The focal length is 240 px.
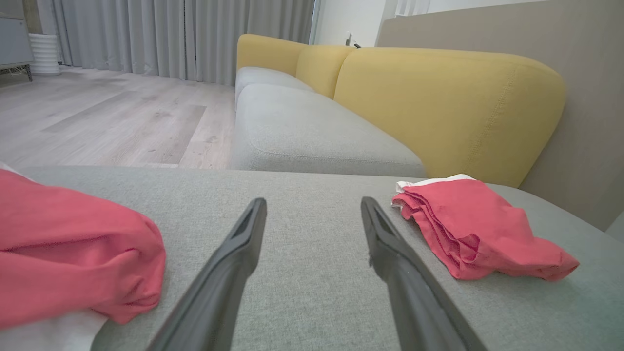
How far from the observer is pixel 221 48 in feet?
9.834

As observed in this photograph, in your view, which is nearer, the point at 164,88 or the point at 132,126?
the point at 132,126

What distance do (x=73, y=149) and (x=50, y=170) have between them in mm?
1080

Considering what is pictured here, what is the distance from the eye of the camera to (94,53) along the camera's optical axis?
2.631 m

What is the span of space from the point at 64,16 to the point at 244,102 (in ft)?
10.343

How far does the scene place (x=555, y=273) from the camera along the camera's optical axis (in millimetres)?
242

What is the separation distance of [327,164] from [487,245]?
427 mm

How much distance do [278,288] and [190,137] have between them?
1.443 meters

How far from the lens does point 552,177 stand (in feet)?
2.368

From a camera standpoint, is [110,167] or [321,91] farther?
[321,91]

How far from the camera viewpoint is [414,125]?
0.866 m

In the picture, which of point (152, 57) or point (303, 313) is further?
point (152, 57)

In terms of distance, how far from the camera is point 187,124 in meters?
1.588

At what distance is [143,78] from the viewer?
8.805 ft

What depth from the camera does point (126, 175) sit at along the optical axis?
30.1 cm

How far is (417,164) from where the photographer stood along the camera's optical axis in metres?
0.733

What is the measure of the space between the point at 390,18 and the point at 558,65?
114.7 centimetres

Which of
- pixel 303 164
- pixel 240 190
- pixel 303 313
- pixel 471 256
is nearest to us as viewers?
pixel 303 313

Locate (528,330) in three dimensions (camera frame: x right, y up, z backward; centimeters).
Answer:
(19.2, -12.8, -20.0)

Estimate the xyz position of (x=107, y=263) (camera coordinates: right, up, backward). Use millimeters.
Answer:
(-116, -43, -130)

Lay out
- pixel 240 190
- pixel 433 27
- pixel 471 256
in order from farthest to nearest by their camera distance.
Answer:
1. pixel 433 27
2. pixel 240 190
3. pixel 471 256

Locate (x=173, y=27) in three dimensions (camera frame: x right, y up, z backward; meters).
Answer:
(-1.653, 1.894, -2.750)

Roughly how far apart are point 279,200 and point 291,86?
1.511 metres
